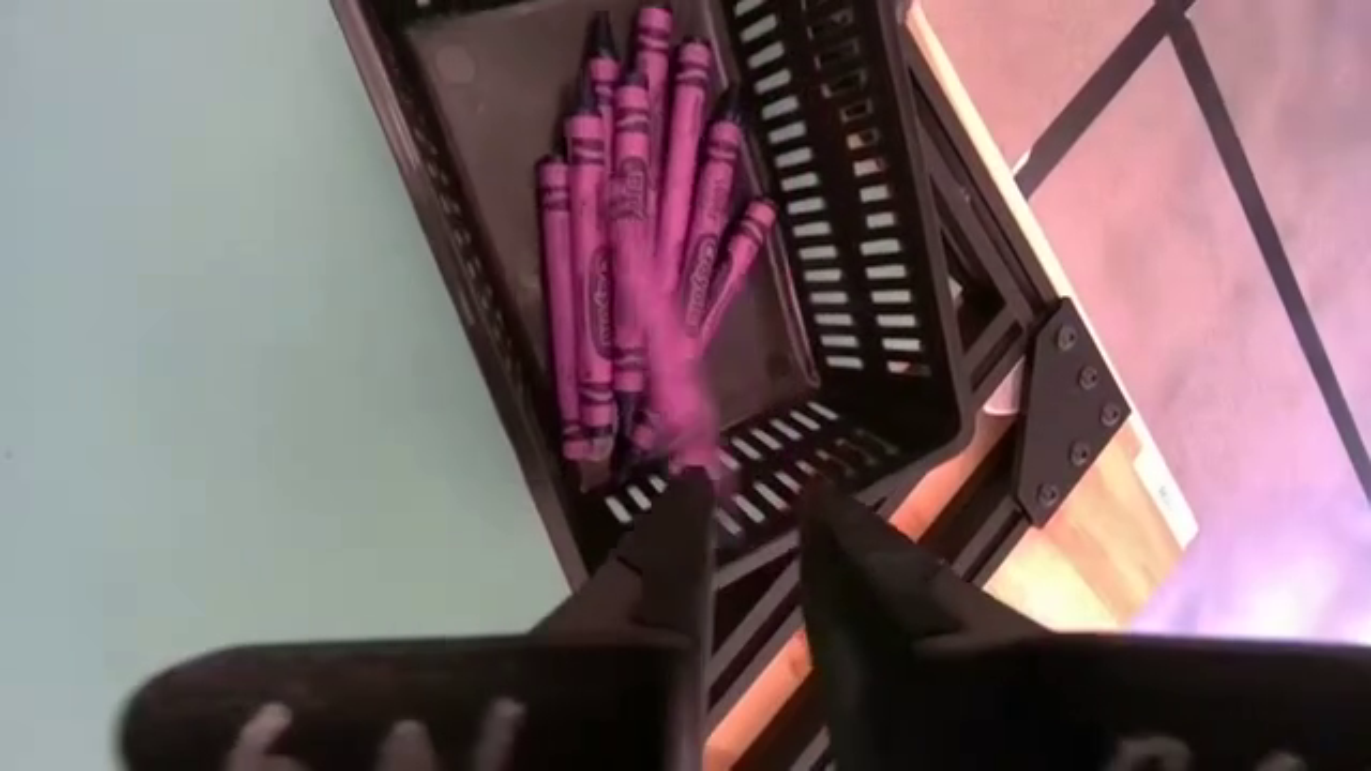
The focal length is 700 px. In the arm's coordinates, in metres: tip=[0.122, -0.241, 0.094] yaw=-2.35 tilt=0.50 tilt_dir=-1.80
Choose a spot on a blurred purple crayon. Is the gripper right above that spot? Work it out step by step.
Blurred purple crayon: pixel (684, 407)
Spot straight below the gripper: (598, 425)
Error right in the image ≈ 0.025 m
Error up in the image ≈ 0.004 m
Image right, in the arm's axes = (cos(yaw), sin(yaw)) = (cos(-2.35), sin(-2.35)) = (-0.703, -0.711)
Image up, in the arm's axes = (-sin(yaw), cos(yaw)) = (0.711, -0.703)
Move = error right * image right + error up * image up = 0.025 * (-0.703, -0.711) + 0.004 * (0.711, -0.703) = (-0.015, -0.021) m
Target = tip + move = (0.122, -0.241) + (-0.015, -0.021) = (0.107, -0.262) m
Length of the move = sqrt((-0.015)^2 + (-0.021)^2) = 0.026 m
Lined up (within 0.02 m)? 0.026 >= 0.02, so no
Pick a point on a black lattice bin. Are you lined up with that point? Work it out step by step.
Black lattice bin: pixel (860, 255)
Spot straight below the gripper: (598, 425)
Error right in the image ≈ 0.067 m
Error up in the image ≈ 0.047 m
Image right, in the arm's axes = (cos(yaw), sin(yaw)) = (cos(-2.35), sin(-2.35)) = (-0.703, -0.711)
Image up, in the arm's axes = (-sin(yaw), cos(yaw)) = (0.711, -0.703)
Move = error right * image right + error up * image up = 0.067 * (-0.703, -0.711) + 0.047 * (0.711, -0.703) = (-0.014, -0.081) m
Target = tip + move = (0.122, -0.241) + (-0.014, -0.081) = (0.108, -0.322) m
Length of the move = sqrt((-0.014)^2 + (-0.081)^2) = 0.082 m
Lined up (within 0.02 m)? 0.082 >= 0.02, so no
